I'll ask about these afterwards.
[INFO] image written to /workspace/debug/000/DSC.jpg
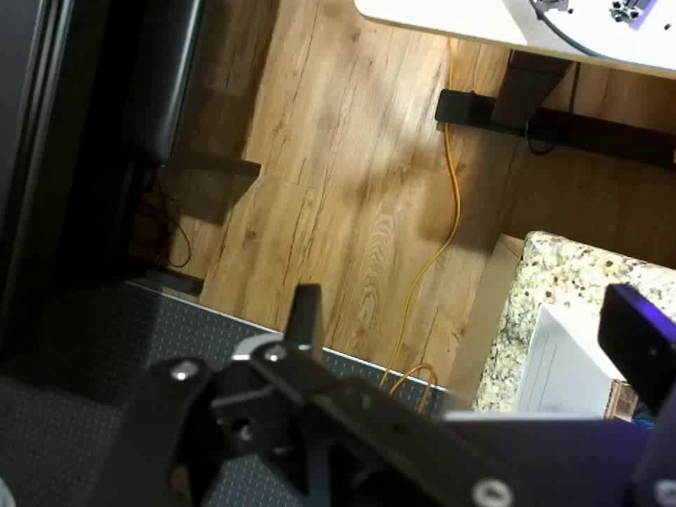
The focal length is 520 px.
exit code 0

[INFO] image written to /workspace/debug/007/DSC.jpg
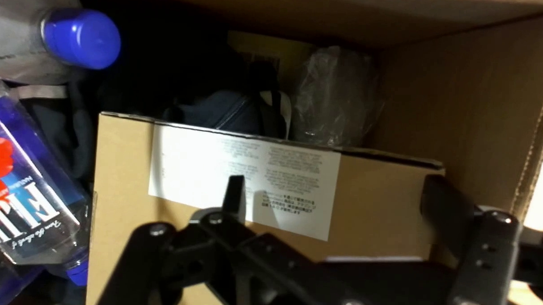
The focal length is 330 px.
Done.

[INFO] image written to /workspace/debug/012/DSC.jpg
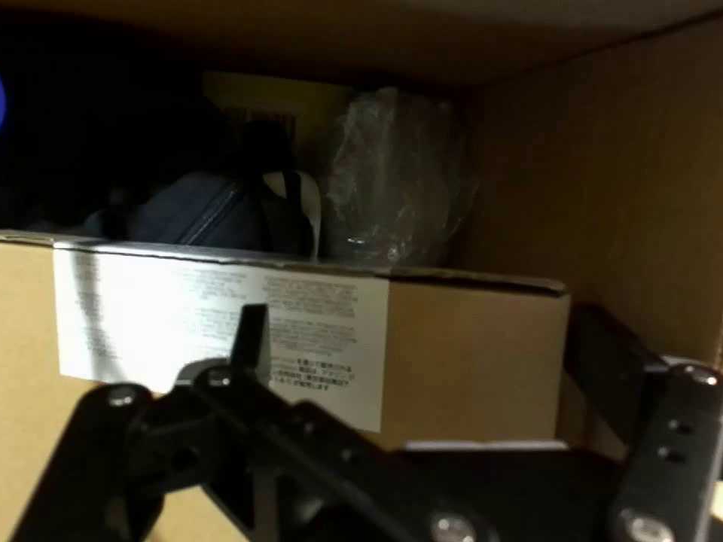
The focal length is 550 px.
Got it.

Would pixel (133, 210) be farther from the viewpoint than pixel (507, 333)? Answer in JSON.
{"result": true}
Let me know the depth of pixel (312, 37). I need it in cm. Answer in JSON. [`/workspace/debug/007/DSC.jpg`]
{"result_cm": 26.5}
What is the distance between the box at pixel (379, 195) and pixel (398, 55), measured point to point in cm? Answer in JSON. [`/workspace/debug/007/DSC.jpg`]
{"result_cm": 12.9}
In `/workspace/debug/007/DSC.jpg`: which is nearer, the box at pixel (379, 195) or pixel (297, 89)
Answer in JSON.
{"result": "box at pixel (379, 195)"}
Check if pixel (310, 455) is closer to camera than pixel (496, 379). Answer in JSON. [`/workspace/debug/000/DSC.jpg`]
{"result": true}
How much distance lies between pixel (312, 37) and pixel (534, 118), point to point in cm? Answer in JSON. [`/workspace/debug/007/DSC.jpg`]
{"result_cm": 17.5}
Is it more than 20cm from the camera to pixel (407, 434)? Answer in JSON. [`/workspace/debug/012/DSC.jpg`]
{"result": false}
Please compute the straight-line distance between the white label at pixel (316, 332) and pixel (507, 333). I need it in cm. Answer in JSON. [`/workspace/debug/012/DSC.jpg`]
{"result_cm": 5.6}
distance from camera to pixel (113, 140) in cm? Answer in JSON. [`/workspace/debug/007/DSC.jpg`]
{"result_cm": 20.6}
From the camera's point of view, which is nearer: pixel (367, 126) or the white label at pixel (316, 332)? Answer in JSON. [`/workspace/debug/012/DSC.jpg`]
{"result": "white label at pixel (316, 332)"}
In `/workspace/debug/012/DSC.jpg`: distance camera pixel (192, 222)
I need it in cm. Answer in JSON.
{"result_cm": 21.8}
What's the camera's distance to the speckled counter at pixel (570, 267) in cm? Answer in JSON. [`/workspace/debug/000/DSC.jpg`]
{"result_cm": 53.0}
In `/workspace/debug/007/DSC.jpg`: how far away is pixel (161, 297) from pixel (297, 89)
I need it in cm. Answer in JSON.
{"result_cm": 20.9}
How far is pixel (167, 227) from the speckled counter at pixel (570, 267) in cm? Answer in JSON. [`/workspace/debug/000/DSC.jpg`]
{"result_cm": 133.7}
